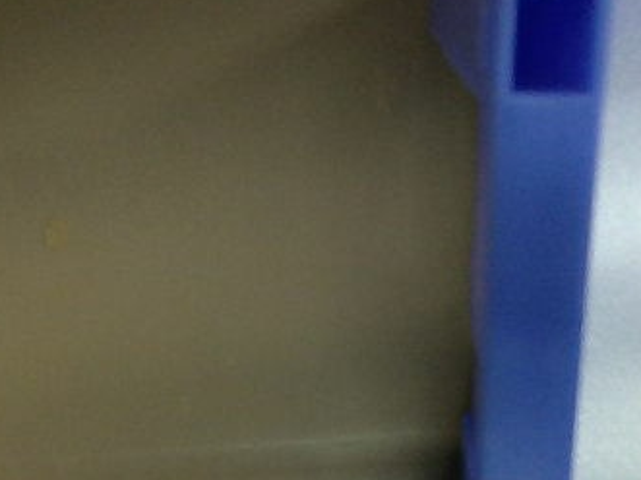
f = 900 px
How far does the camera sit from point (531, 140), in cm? Approximately 9.8cm.
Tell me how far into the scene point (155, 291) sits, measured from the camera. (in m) Approximately 0.250m.
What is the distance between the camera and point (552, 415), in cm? That's 10.7cm.
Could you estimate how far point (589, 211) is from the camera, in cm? 10.0cm from the camera.
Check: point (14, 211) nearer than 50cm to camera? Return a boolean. true
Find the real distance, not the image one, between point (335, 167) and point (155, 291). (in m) Roughly 0.062m.
